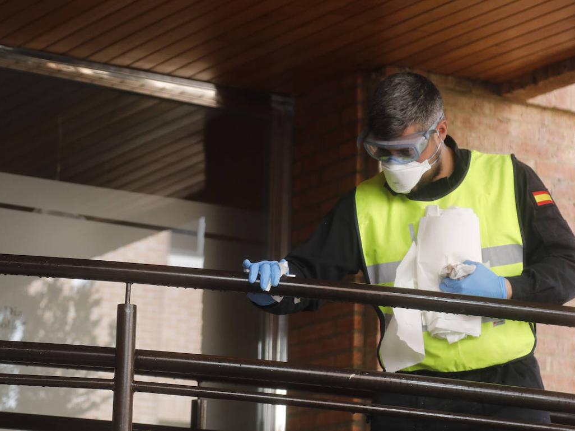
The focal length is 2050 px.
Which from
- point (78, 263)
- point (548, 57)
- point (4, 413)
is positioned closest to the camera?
point (78, 263)

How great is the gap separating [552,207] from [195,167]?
22.2 ft

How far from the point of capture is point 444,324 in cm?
650

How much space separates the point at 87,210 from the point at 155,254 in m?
0.55

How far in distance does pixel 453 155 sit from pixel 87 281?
544 centimetres

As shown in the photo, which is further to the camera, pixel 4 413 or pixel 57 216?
pixel 57 216

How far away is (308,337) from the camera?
12.6 metres

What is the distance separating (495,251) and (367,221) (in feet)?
1.71

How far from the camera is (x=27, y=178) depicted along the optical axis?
12.3 metres

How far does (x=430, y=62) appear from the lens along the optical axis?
12148 mm

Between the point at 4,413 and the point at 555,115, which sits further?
the point at 555,115

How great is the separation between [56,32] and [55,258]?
6388mm

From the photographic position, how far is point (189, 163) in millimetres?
13250

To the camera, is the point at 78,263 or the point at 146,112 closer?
the point at 78,263

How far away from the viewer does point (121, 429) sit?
518 centimetres

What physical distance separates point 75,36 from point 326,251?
198 inches

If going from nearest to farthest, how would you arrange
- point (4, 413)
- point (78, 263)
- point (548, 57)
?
point (78, 263)
point (4, 413)
point (548, 57)

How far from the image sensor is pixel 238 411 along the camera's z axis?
1289 centimetres

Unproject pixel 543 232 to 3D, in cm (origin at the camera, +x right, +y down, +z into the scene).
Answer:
(83, 6, 664)

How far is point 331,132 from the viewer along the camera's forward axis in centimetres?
1275

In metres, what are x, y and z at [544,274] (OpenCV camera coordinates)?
(0.80, 0.18, 6.37)

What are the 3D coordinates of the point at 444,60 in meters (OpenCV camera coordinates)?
(0.92, -0.91, 12.06)

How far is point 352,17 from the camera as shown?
35.4ft
